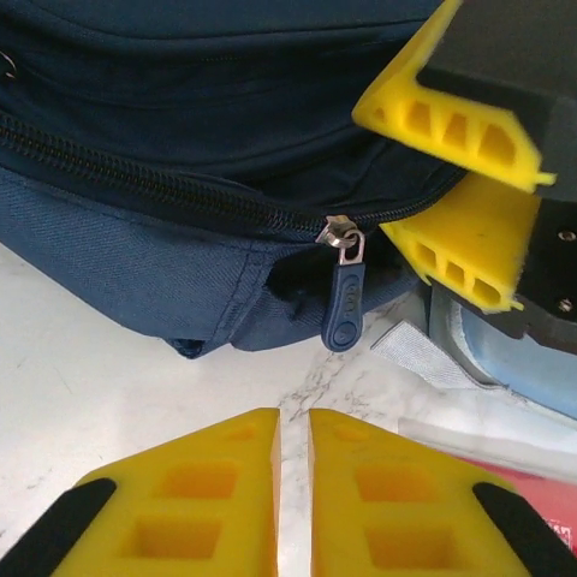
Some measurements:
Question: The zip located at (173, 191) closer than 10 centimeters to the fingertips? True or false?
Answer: true

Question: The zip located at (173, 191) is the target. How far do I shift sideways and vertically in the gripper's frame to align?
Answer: left 3.0 centimeters, then up 3.6 centimeters

